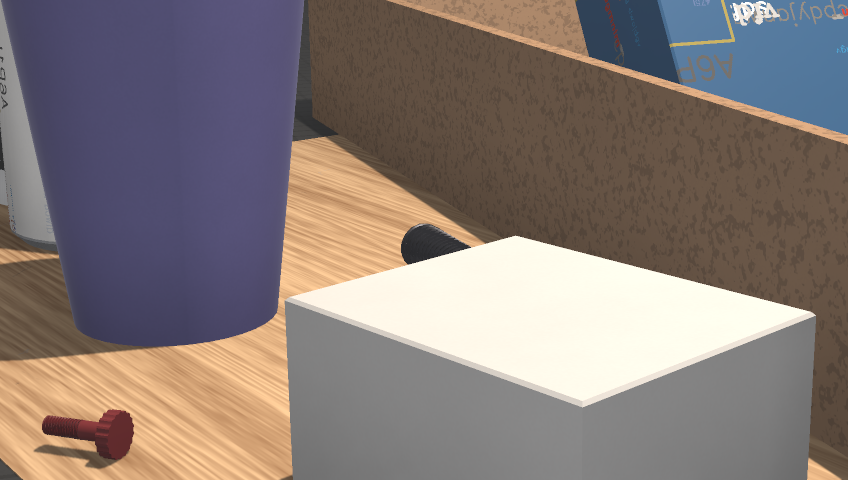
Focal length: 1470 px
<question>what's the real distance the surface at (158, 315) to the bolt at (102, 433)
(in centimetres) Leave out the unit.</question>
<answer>8.4</answer>
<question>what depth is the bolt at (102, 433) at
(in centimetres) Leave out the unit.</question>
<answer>35.4</answer>
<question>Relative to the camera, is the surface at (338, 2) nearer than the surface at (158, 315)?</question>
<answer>no</answer>
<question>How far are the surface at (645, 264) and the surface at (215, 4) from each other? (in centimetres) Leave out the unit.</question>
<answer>14.8</answer>
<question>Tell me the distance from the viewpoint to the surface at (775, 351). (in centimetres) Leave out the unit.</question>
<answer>30.6</answer>
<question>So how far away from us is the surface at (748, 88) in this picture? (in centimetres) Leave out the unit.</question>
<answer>50.5</answer>
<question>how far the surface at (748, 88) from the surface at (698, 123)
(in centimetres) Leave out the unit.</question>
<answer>11.0</answer>
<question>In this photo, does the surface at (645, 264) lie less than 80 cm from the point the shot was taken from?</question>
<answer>yes</answer>
